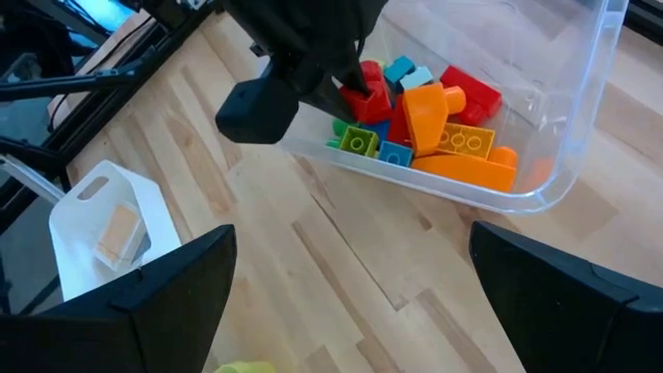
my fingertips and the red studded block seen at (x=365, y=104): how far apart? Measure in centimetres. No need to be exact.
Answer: From the fingertips, the distance to the red studded block seen at (x=365, y=104) comes to 22 cm.
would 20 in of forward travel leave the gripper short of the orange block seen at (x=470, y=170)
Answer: No.
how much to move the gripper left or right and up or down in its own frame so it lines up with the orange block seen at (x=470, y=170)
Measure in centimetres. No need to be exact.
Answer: The sideways and vertical offset from the gripper's axis to the orange block seen at (x=470, y=170) is 12 cm right and 4 cm down.
